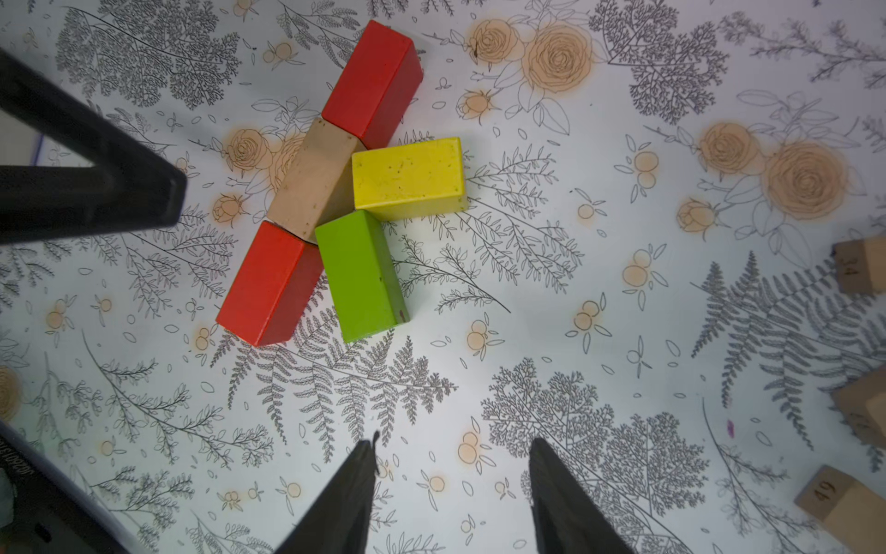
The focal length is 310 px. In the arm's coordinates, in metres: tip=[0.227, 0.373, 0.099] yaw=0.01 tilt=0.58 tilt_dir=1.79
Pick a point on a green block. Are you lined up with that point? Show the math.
Green block: at (359, 275)
Spot straight below the gripper: (469, 387)
Gap right in the image ≈ -0.056 m
Gap up in the image ≈ 0.059 m
Image right, in the arm's axes = (cos(yaw), sin(yaw)) = (cos(0.01), sin(0.01)) = (1.000, 0.010)
Image up, in the arm's axes = (-sin(yaw), cos(yaw)) = (-0.010, 1.000)
Move = gap right * image right + gap up * image up = -0.056 * (1.000, 0.010) + 0.059 * (-0.010, 1.000) = (-0.057, 0.058) m
Target = tip + move = (0.227, 0.373) + (-0.057, 0.058) = (0.170, 0.431) m
Length of the move = sqrt((-0.057)^2 + 0.058^2) = 0.081 m
Lined up (within 0.02 m)? 0.081 >= 0.02, so no
